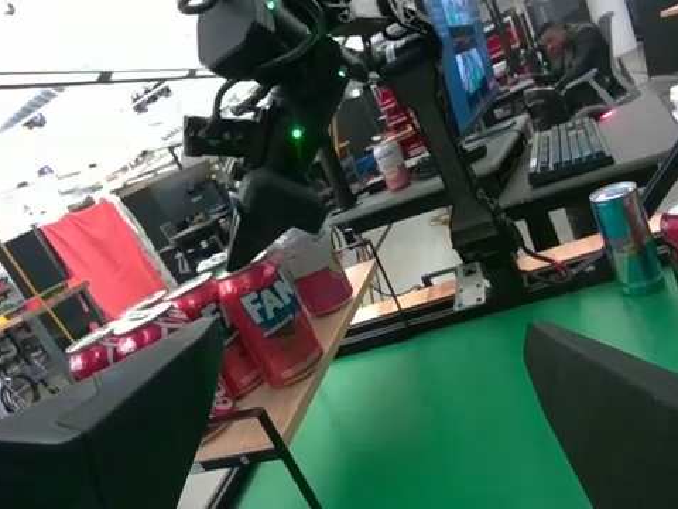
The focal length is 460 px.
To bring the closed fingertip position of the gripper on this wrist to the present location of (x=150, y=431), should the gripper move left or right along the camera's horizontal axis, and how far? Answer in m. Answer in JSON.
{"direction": "left", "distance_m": 0.039}

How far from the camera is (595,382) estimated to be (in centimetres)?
8.3

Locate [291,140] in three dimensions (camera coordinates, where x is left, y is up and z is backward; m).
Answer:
(0.038, 0.092, -0.369)

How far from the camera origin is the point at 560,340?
0.094 metres

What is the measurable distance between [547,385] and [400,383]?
560 mm

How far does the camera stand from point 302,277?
552mm

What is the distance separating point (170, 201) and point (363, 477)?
3842 millimetres

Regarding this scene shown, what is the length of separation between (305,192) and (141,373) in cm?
25.8

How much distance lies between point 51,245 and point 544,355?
5039mm

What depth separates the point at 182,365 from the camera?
8.4cm

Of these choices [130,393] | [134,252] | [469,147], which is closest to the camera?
[130,393]

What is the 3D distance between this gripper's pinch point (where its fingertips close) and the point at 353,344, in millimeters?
687

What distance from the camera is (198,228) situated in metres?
3.895

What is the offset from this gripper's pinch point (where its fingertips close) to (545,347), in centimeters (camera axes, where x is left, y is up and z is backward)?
(-3.6, 0.0, 1.1)

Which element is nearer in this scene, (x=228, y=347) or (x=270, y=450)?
(x=270, y=450)

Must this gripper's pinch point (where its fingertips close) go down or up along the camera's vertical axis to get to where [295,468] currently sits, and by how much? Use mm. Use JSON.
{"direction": "down", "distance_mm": 150}

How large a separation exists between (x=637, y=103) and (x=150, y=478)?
1505 mm

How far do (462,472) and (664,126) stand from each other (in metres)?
0.896

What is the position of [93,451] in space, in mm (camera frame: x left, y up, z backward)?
(32, -26, -59)

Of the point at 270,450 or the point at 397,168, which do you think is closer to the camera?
the point at 270,450

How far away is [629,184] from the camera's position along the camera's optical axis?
0.562 metres

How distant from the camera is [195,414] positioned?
90 millimetres

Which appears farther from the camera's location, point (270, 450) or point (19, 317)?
point (19, 317)

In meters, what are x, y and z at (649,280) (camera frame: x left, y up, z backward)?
(-0.382, -0.032, -0.564)

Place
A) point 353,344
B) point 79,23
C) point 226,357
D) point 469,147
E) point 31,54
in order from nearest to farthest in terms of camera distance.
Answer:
point 226,357
point 353,344
point 469,147
point 31,54
point 79,23

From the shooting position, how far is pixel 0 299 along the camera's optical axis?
398.6 centimetres

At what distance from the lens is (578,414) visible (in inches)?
3.44
